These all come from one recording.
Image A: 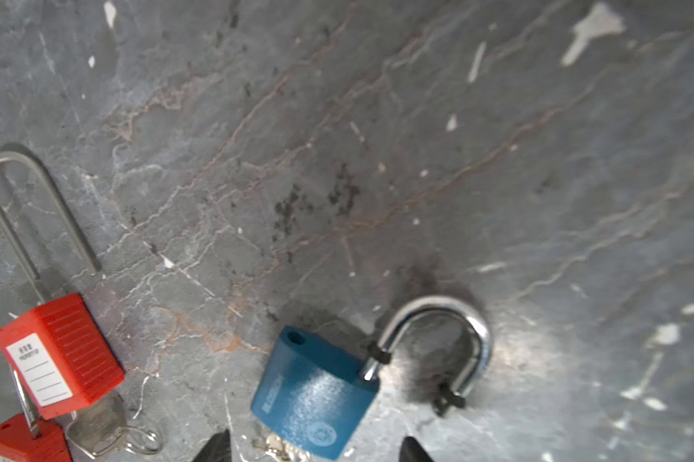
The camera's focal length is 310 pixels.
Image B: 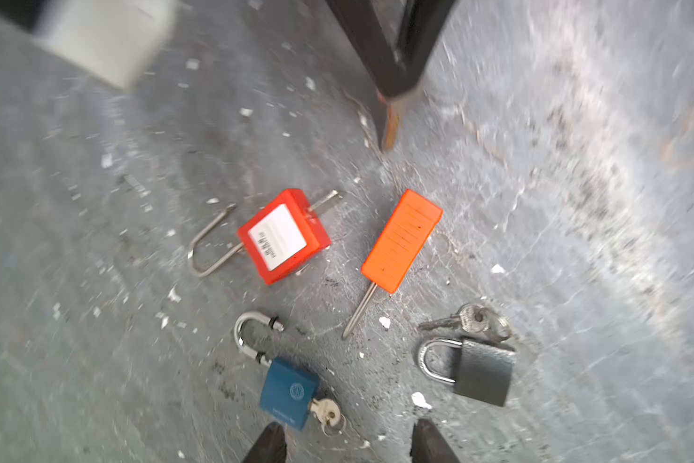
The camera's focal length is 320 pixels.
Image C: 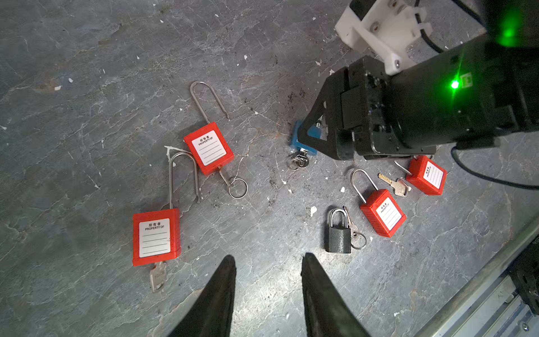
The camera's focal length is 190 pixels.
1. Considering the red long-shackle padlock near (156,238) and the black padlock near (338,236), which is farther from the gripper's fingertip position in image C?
The black padlock.
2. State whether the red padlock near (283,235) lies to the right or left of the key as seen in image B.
Left.
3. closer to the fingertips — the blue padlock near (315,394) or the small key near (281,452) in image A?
The blue padlock.
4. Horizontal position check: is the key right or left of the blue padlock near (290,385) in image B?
Right.
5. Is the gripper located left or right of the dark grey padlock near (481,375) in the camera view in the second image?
Left.
